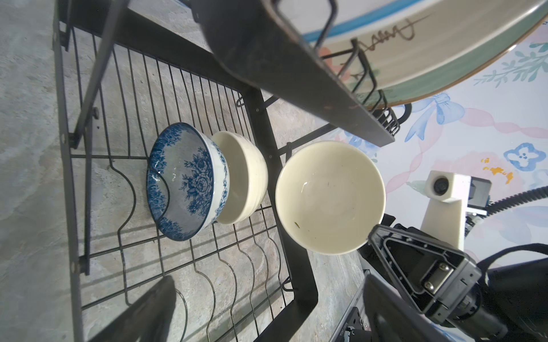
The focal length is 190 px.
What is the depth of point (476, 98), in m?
0.527
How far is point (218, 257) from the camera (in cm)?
26.8
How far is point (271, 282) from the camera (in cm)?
34.5
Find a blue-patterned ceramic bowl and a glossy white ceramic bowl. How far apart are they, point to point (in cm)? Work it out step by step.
Blue-patterned ceramic bowl: pixel (187, 158), depth ≈ 24.0 cm
Glossy white ceramic bowl: pixel (330, 187), depth ≈ 23.9 cm
Gap in the image plane ≈ 18.2 cm
Depth gap = 24.0 - 23.9 = 0.1 cm
Straight-line distance = sqrt(gap in the image plane^2 + depth gap^2) = sqrt(18.2^2 + 0.1^2) = 18.2 cm
